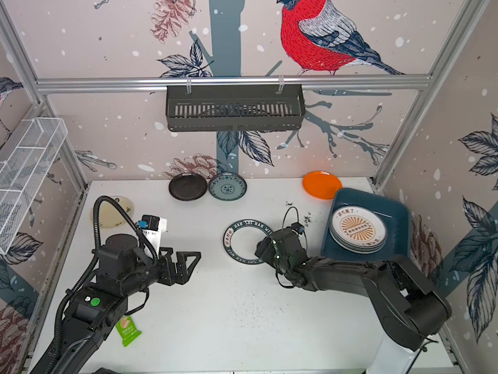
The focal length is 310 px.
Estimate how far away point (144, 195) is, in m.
1.183
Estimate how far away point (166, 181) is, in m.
1.245
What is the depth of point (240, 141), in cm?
114.3
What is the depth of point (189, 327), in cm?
87.2
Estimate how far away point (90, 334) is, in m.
0.489
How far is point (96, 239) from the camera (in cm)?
54.2
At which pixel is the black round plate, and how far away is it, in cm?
(186, 187), 130.2 cm
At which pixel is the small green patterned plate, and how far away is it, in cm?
(225, 185), 121.1 cm
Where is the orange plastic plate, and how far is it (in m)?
(324, 185), 1.205 m
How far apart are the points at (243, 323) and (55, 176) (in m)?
0.806
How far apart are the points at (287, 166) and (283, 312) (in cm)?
57.9
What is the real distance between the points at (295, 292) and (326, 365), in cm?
20.6
